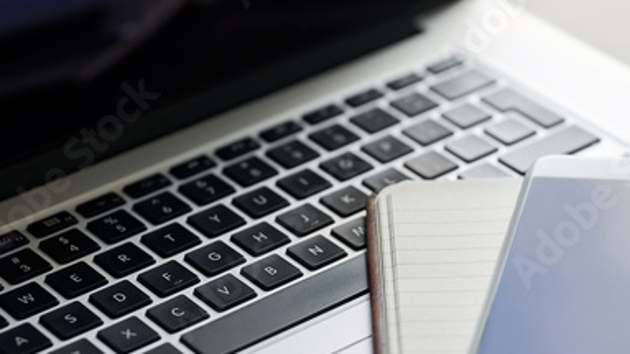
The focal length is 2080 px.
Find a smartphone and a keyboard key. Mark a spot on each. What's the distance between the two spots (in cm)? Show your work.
Smartphone: at (594, 288), depth ≈ 67.0 cm
Keyboard key: at (278, 310), depth ≈ 69.7 cm
Gap in the image plane ≈ 10.4 cm
Depth gap = 69.7 - 67.0 = 2.7 cm
Straight-line distance = √(gap in the image plane² + depth gap²) = √(10.4² + 2.7²) = 10.7 cm
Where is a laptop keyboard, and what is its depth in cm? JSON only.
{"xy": [176, 262], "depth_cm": 71.8}
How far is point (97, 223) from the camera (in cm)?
73.9
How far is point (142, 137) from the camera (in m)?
0.785
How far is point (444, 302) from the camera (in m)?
0.674
